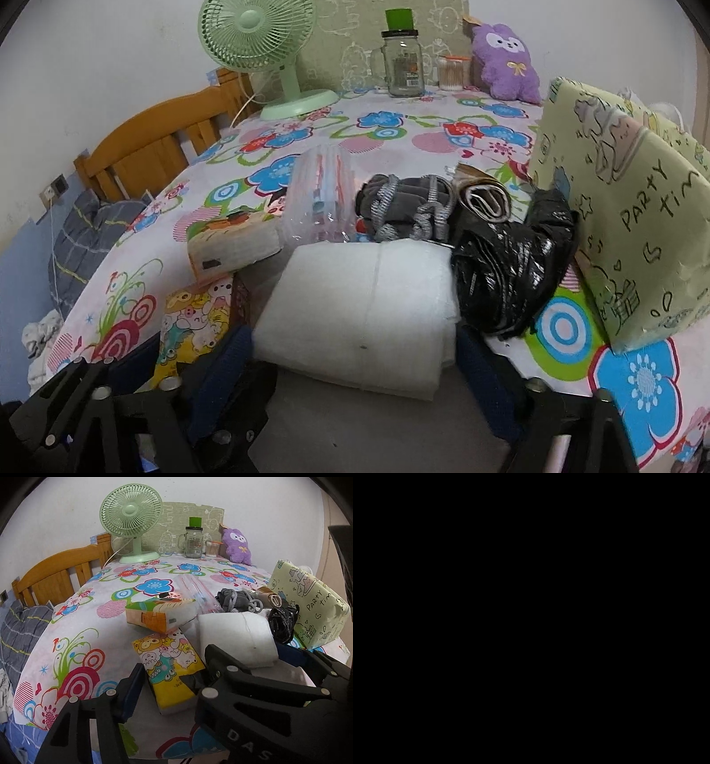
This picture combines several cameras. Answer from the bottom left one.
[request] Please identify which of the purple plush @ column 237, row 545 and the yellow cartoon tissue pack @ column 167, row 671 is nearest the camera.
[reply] yellow cartoon tissue pack
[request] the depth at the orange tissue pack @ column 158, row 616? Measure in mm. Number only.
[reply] 117
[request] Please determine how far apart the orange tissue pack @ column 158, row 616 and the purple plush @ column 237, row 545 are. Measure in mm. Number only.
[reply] 606
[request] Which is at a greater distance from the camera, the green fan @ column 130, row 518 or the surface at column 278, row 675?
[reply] green fan @ column 130, row 518
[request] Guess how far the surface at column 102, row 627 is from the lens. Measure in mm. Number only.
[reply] 171
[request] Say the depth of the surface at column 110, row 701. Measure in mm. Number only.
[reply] 62
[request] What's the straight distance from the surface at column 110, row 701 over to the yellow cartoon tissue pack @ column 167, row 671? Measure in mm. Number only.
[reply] 48
